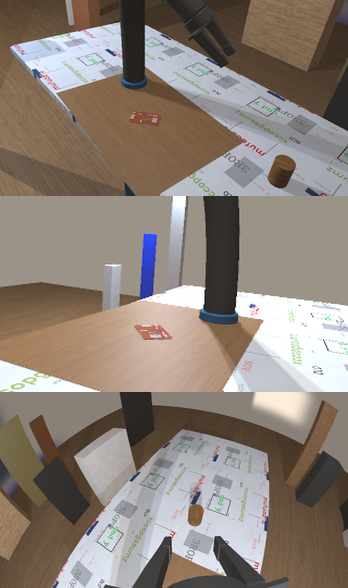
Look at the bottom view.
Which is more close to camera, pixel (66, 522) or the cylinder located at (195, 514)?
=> The cylinder located at (195, 514) is nearer.
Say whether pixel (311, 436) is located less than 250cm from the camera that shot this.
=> yep
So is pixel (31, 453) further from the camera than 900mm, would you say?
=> yep
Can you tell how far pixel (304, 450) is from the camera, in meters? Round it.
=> Somewhere near 1.26m.
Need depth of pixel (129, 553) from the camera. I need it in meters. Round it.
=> Somewhere near 0.40m.
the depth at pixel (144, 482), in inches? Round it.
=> 24in from the camera.
